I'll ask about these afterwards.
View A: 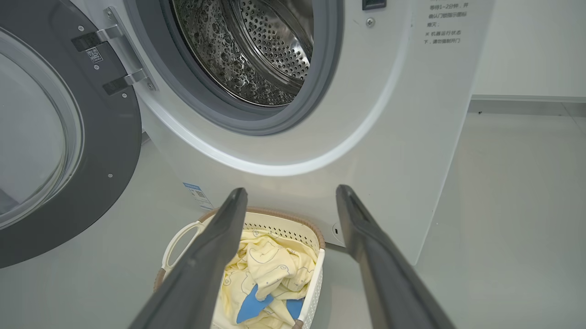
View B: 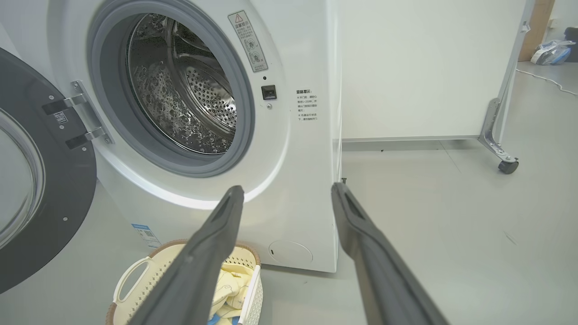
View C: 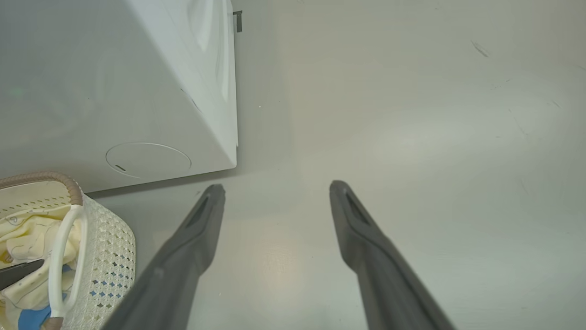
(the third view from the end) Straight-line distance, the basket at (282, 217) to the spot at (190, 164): 9.4 inches.
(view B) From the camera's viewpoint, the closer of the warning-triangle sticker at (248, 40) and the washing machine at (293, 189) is the warning-triangle sticker.
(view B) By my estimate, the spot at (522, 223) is 23.2 inches from the camera.
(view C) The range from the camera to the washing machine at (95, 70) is 7.7 inches.
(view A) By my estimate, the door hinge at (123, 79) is 14.4 inches from the camera.
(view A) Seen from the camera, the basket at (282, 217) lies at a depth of 17.2 inches.
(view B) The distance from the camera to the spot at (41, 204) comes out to 14.9 inches.
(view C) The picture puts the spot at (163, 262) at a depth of 2.7 inches.
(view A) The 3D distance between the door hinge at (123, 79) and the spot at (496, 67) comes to 36.8 inches.
